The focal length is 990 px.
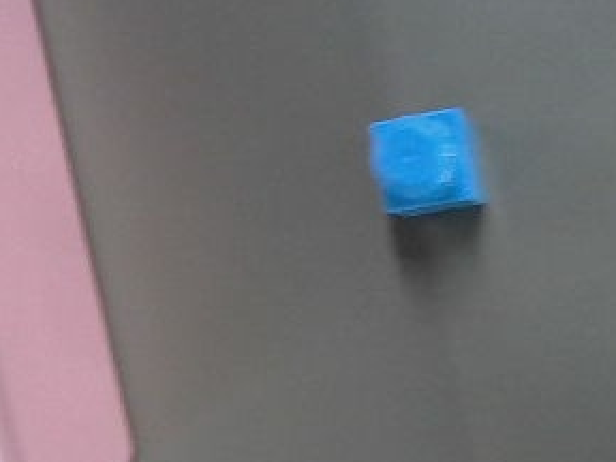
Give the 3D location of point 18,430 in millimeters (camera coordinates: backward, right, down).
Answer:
(-330, -94, 66)

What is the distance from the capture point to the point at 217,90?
1.313ft

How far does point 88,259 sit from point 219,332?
6.3 centimetres

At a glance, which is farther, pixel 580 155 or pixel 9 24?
pixel 9 24

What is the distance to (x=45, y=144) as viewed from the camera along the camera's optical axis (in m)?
0.404

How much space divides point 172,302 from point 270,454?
0.073 meters

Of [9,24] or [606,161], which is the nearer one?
[606,161]

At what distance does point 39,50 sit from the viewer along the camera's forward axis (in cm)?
41.7

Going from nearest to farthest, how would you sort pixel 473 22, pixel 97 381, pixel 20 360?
pixel 20 360, pixel 473 22, pixel 97 381

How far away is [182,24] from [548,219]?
0.534 feet

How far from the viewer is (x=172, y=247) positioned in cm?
40.6

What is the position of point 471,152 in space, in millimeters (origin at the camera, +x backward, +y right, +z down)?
(-367, 61, -29)

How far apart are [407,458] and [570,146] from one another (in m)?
0.134

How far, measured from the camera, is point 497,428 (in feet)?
1.202

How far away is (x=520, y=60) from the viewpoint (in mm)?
366

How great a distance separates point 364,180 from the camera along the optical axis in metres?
0.383

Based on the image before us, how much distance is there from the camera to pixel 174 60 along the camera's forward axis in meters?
0.406

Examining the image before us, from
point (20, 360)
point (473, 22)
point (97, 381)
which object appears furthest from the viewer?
point (97, 381)

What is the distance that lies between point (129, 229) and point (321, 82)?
0.324ft

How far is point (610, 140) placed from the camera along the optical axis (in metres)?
0.356

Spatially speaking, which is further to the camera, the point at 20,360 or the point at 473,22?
the point at 473,22

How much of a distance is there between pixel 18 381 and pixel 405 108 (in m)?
0.170

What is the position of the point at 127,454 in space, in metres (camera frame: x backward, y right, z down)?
(-0.404, -0.073, 0.091)
